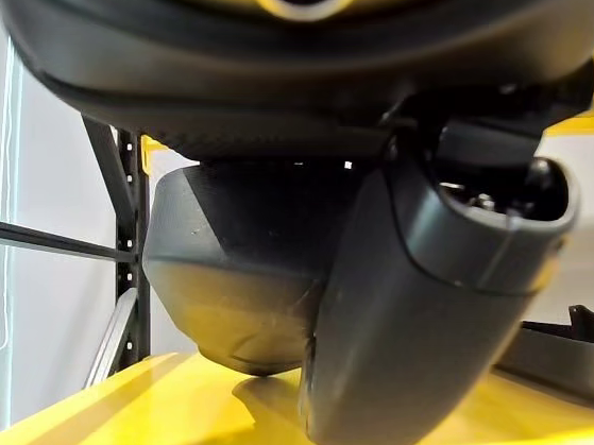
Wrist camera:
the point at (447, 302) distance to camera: 61 mm.
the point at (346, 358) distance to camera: 82 mm.
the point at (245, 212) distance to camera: 102 mm.
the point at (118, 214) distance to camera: 627 mm.
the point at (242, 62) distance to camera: 56 mm.
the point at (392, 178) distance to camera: 65 mm.
